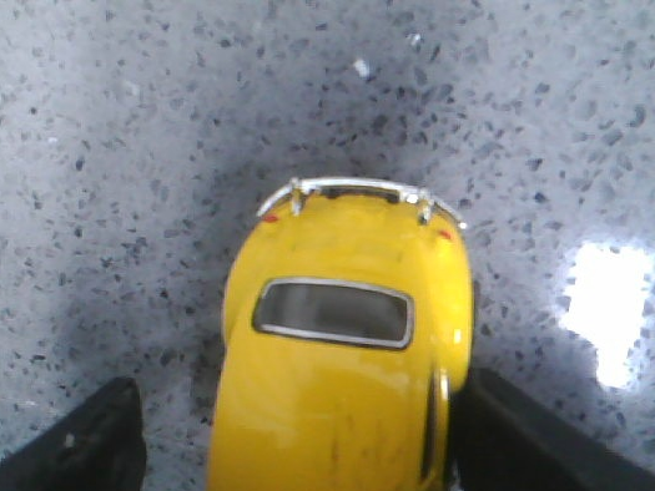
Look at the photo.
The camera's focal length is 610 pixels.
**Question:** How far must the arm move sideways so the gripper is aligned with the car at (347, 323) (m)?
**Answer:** 0.008 right

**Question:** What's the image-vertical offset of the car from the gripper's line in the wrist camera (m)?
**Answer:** 0.033 up

